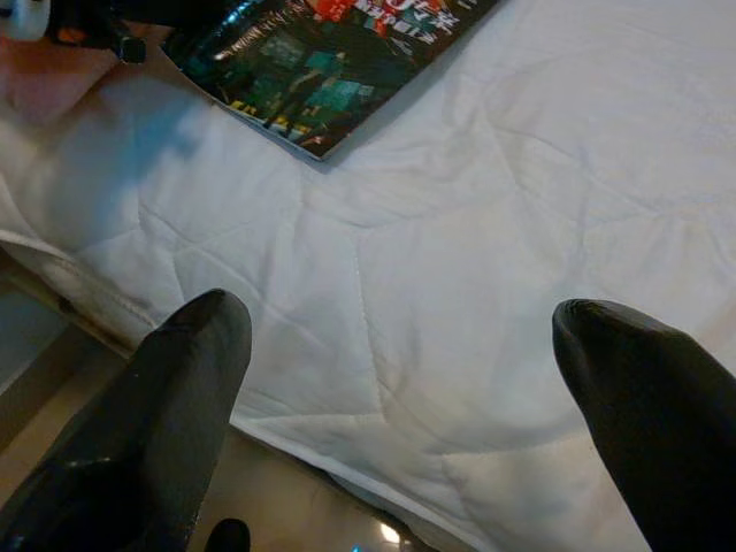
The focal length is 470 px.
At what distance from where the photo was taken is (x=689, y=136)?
227 mm

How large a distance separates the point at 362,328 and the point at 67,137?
229 millimetres

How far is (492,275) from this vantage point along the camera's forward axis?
0.209m

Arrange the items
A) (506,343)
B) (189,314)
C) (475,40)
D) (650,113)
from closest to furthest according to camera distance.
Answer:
(189,314) < (506,343) < (650,113) < (475,40)

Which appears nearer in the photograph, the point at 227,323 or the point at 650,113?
the point at 227,323

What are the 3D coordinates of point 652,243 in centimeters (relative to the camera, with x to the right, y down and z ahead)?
(12.4, -1.2, 20.2)

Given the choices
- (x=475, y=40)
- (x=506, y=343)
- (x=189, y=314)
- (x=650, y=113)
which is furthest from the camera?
(x=475, y=40)

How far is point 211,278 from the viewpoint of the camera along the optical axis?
0.248 meters

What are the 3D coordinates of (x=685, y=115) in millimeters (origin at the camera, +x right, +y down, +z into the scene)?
(159, -78, 233)

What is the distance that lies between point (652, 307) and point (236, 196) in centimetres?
20.5

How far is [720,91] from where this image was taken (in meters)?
0.239

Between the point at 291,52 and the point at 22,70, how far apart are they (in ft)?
0.484

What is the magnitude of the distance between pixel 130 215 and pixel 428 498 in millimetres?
222

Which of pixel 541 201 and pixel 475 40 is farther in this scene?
pixel 475 40

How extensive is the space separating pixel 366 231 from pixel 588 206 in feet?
0.342

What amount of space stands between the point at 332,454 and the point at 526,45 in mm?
257

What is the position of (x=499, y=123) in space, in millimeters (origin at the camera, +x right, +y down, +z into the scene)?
(69, -78, 246)

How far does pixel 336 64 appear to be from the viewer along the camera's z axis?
27.5 centimetres

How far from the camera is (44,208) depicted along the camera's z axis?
293 millimetres

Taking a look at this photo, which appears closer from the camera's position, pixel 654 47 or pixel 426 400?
pixel 426 400

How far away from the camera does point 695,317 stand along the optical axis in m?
0.187

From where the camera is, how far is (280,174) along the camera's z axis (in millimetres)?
250

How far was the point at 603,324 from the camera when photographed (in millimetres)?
83
